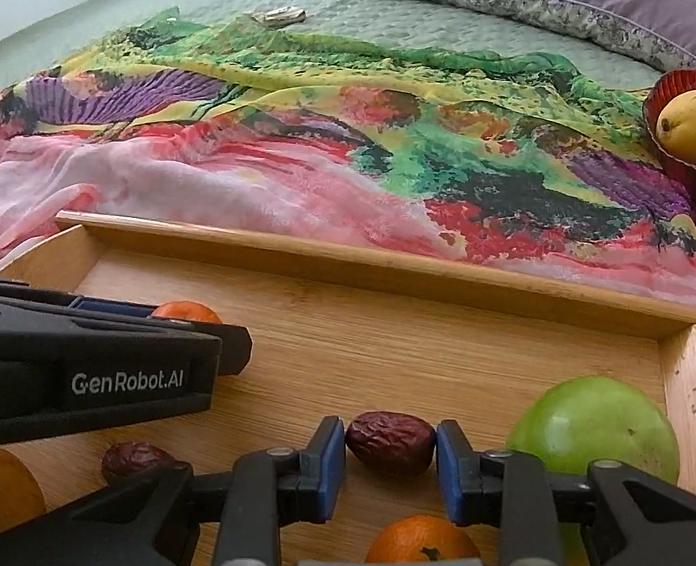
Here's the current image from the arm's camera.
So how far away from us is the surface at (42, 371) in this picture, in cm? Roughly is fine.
7 centimeters
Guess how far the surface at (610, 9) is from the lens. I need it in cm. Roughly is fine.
52 centimeters
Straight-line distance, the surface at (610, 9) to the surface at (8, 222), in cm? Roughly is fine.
70 centimeters
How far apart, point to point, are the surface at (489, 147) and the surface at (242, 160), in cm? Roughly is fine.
17 centimeters
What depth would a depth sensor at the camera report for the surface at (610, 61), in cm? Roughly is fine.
52 centimeters
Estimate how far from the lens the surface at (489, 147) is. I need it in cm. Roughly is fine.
32 centimeters
